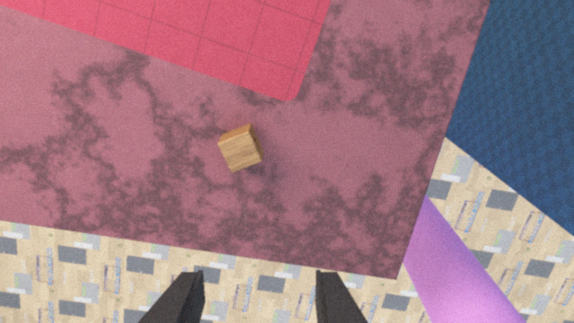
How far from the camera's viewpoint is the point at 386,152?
0.334m

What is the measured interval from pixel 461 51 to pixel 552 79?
1.647 feet

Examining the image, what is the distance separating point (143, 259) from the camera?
147.4cm

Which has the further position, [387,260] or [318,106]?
[387,260]

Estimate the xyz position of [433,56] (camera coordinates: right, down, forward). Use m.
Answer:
(0.112, -0.080, 0.307)

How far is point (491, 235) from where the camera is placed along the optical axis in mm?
1456

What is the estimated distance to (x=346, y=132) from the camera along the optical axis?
1.075 feet

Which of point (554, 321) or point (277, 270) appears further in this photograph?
point (554, 321)

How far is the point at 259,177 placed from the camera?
341mm

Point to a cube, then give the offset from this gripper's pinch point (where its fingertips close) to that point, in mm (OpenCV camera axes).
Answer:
[241,147], offset (-23, -61, 142)

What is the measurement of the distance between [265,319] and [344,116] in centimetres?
142.4

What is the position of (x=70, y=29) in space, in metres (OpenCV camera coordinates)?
(-0.160, -0.098, 0.297)

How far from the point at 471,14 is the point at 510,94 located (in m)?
0.588

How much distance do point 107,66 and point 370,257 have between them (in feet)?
0.905

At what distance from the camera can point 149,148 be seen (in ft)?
1.085

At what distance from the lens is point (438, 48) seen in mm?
305

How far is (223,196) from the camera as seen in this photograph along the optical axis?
0.347 m

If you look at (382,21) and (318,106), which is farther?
(318,106)
